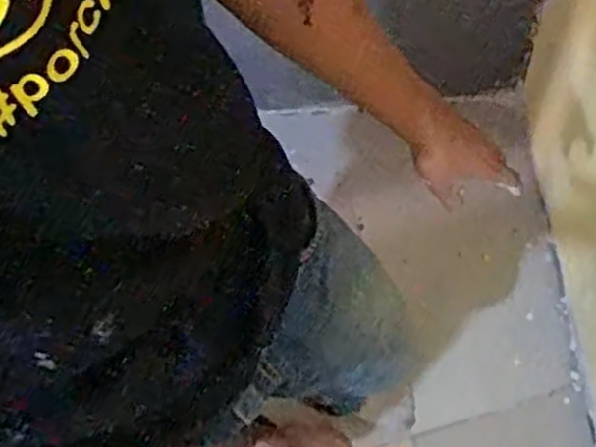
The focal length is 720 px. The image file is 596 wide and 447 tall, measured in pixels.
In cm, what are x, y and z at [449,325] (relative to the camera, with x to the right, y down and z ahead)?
(31.5, 20.5, 146.5)

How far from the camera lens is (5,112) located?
0.26m

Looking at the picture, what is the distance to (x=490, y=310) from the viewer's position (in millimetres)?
1452

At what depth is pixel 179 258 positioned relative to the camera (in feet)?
1.62

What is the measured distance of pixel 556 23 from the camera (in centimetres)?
134.3

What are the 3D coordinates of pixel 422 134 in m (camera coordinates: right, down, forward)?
(0.108, -0.076, 0.599)

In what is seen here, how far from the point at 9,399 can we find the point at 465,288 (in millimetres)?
1181

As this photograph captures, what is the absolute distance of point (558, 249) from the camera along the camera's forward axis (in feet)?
4.70

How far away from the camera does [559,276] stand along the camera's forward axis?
4.654ft

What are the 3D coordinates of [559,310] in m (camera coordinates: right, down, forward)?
(0.525, 0.175, 1.395)

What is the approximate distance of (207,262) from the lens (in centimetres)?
50.0

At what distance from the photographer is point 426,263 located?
4.974ft

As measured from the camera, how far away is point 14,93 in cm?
25.5
